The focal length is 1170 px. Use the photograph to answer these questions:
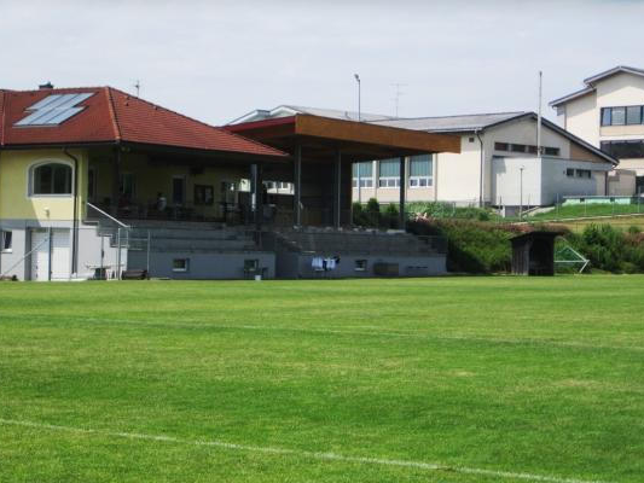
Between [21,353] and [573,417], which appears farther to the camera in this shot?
[21,353]

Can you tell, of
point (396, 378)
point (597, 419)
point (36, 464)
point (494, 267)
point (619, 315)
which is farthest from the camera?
point (494, 267)

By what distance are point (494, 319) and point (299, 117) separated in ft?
104

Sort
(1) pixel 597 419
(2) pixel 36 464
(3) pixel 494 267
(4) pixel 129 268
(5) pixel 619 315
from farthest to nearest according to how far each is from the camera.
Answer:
(3) pixel 494 267, (4) pixel 129 268, (5) pixel 619 315, (1) pixel 597 419, (2) pixel 36 464

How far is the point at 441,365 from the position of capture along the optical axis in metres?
13.6

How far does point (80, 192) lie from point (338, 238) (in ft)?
40.3

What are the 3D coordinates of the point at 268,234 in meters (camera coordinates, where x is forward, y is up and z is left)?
(50.84, 0.29, 2.31)

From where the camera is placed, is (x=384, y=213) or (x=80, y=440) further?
(x=384, y=213)

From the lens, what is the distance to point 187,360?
14.0 meters

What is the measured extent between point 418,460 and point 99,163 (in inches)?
1699

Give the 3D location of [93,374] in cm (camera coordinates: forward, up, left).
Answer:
(1262, -143, 245)

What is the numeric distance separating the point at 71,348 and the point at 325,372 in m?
3.82

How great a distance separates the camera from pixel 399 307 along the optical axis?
24.7 meters

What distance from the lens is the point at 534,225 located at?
69.1 m

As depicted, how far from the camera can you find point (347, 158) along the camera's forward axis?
211ft

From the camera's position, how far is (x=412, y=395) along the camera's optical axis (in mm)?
11373

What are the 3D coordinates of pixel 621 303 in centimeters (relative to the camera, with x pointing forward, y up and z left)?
(2666, -142, -684)

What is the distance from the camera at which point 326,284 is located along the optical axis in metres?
39.8

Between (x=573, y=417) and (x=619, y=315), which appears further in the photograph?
(x=619, y=315)

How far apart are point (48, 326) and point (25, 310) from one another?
12.6 ft

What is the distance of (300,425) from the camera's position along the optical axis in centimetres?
985

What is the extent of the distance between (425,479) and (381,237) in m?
48.4

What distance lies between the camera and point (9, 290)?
3043 centimetres
